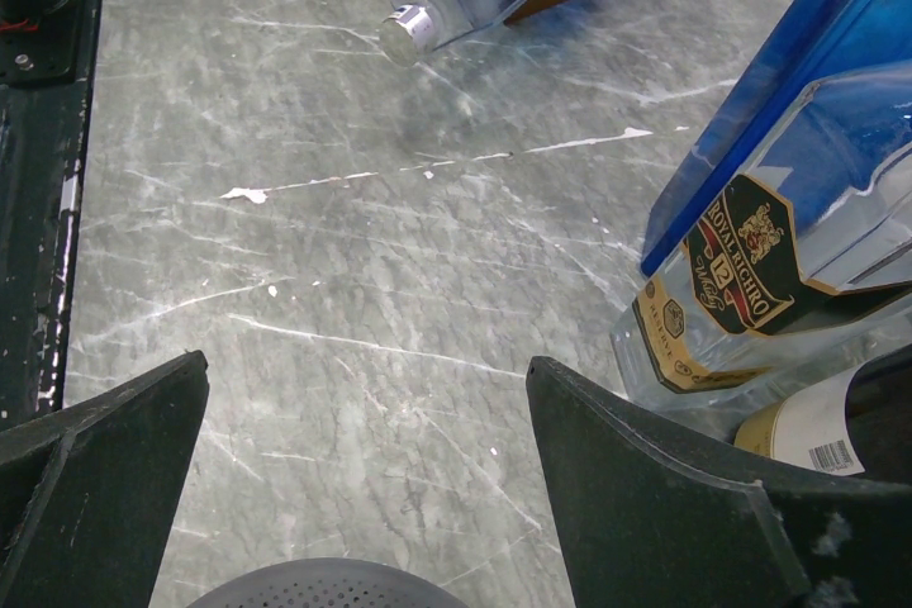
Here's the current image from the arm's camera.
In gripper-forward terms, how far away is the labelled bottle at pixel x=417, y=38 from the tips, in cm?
27.7 centimetres
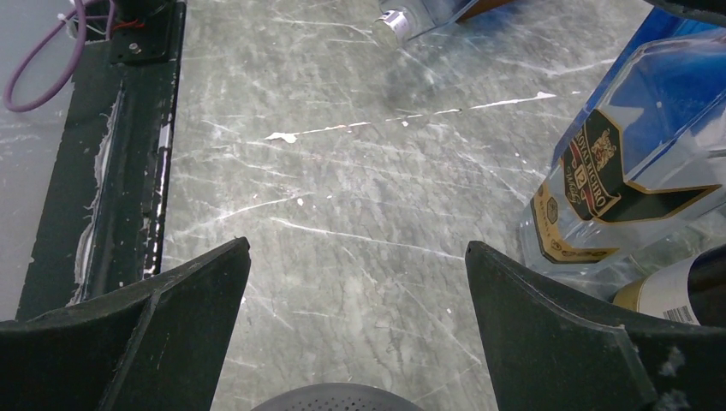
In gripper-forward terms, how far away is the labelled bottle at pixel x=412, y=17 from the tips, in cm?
29.4 centimetres
